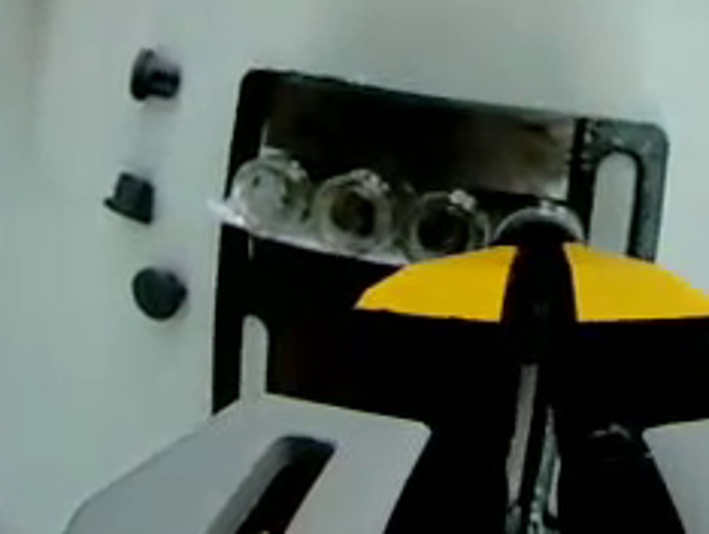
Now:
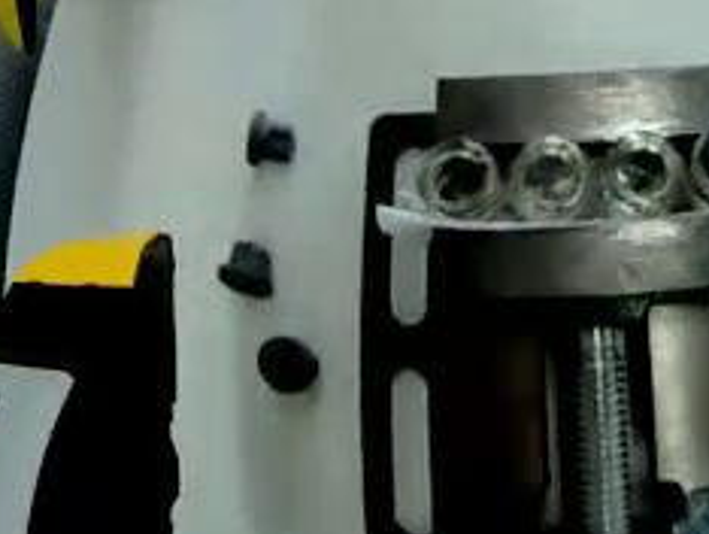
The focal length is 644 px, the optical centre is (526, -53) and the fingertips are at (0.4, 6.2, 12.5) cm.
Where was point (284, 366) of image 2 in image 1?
[153, 295]
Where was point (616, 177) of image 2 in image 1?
[411, 224]
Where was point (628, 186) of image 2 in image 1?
[429, 237]
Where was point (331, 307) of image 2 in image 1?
[200, 244]
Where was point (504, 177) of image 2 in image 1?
[311, 200]
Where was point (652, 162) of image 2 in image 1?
[458, 219]
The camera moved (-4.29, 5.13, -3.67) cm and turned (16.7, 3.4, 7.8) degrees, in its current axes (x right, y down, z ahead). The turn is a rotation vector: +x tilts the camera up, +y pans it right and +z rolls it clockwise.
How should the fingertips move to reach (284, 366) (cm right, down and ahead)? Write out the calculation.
In image 1: (153, 295)
Lens distortion: too large to triangulate
Depth ≈ 15.3 cm
Right of the camera ≈ -7.2 cm
Down from the camera ≈ 12.5 cm
Offset = (right, down, depth) − fingertips = (-7.2, 12.5, 15.3) − (0.4, 6.2, 12.5) = (-7.6, 6.3, 2.8) cm
Between the fingers? no
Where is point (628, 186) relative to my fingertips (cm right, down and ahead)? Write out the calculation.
In image 1: (429, 237)
Lens distortion: large, but it has little effect on this depth
With the camera's turn undone = (429, 237) rotated by (-16.7, -3.4, -7.8) degrees = (429, 527)
Shift in y = 527 − 186 = 341 px
Pixels from centre = 527 − (-53) = 580 px
Depth = (focal length × move down − pixels from centre × move ahead) / shift = (644 × 5.13 − 580 × (-3.67)) / 341 = (3303.72 − (-2128.6)) / 341 = 5432.32 / 341 = 15.9 cm
Right of the camera ≈ 2.7 cm
Down from the camera ≈ 6.2 cm
Offset = (right, down, depth) − fingertips = (2.7, 6.2, 15.9) − (0.4, 6.2, 12.5) = (2.3, 0.0, 3.4) cm
Between the fingers? no
